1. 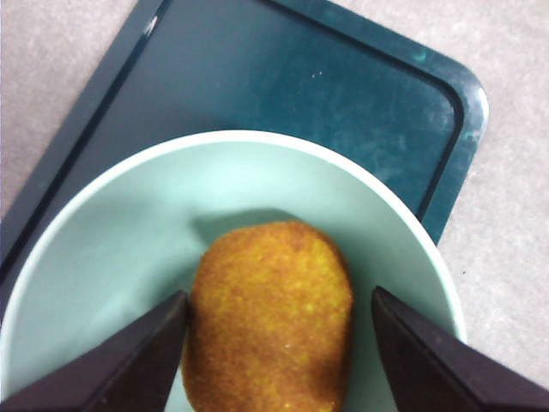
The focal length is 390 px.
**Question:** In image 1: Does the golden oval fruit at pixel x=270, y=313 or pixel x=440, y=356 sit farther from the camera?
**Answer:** The golden oval fruit at pixel x=270, y=313.

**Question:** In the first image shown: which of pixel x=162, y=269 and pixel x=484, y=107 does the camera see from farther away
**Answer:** Pixel x=484, y=107.

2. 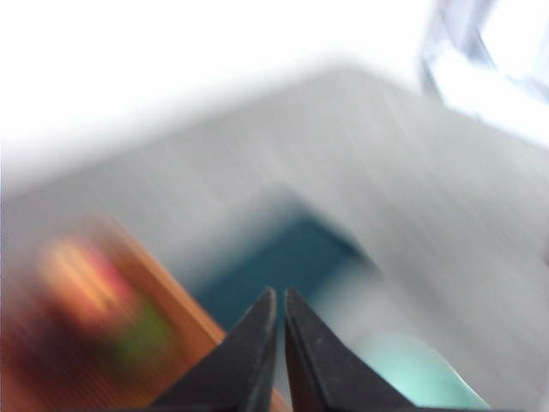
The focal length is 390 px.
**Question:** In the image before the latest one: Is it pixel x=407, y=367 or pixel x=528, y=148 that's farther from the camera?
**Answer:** Pixel x=528, y=148.

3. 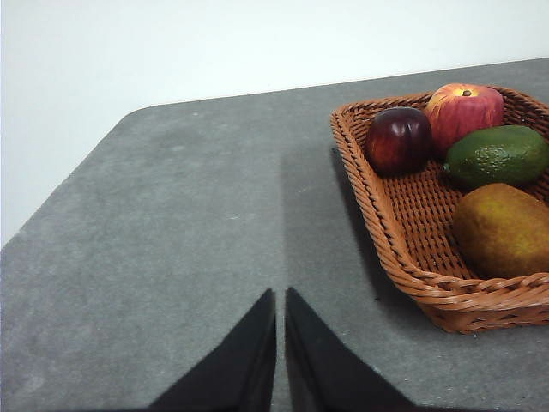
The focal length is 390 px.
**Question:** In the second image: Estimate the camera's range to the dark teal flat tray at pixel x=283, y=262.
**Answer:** 22.9in.

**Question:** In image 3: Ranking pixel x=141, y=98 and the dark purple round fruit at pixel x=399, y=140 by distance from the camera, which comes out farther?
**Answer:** Pixel x=141, y=98.

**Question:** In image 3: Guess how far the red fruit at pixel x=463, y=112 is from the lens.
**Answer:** 13.9in.

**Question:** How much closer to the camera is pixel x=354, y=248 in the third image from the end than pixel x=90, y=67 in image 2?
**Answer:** 20.1in.

